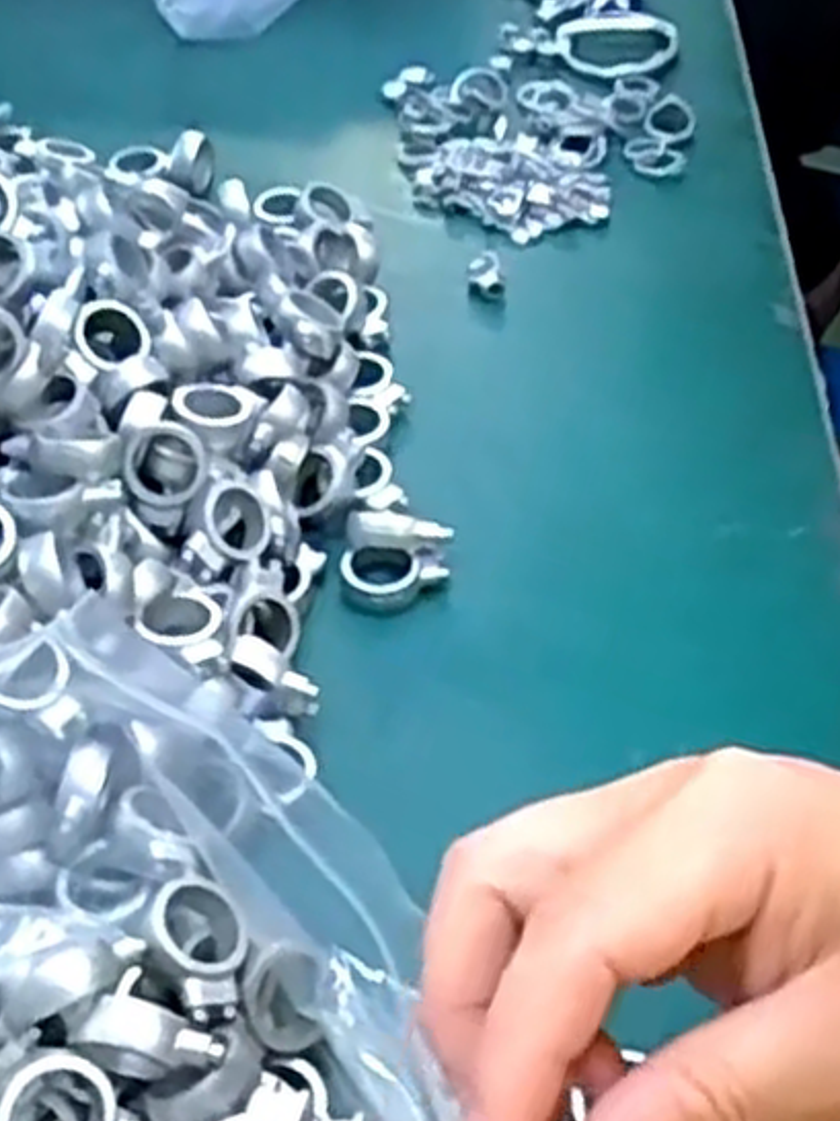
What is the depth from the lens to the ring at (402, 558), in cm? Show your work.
Edge pixels: (338, 571), (449, 571)
Actual size across the line of sight ~ 3.6 cm
Size in pixels = 449 - 338 = 111 px
Focal length ~ 1420 px
Distance = focal length * actual size / size in pixels = 1420 * 3.6 / 111 = 46.1 cm
